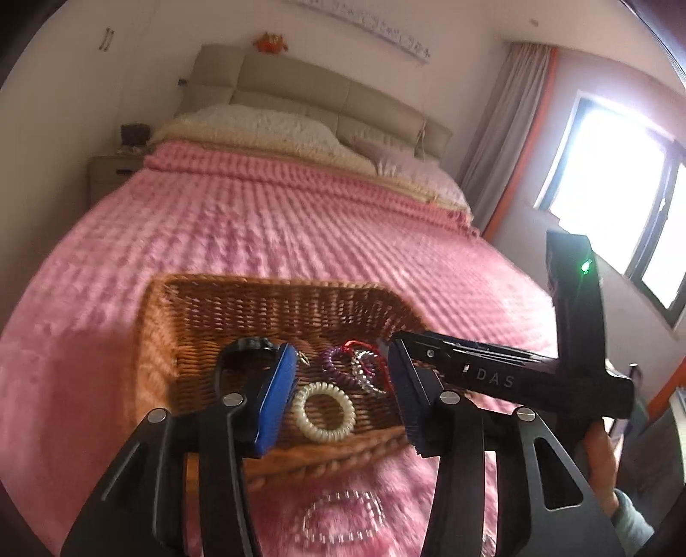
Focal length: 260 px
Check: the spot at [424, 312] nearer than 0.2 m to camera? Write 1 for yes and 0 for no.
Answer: 0
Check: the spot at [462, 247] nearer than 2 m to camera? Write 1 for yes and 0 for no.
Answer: 1
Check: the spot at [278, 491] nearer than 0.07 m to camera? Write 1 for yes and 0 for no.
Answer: 0
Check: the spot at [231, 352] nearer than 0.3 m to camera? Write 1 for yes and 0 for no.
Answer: 1
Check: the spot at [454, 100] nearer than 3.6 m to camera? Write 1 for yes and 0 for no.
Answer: 1
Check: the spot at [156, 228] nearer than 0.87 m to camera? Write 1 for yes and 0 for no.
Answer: 1
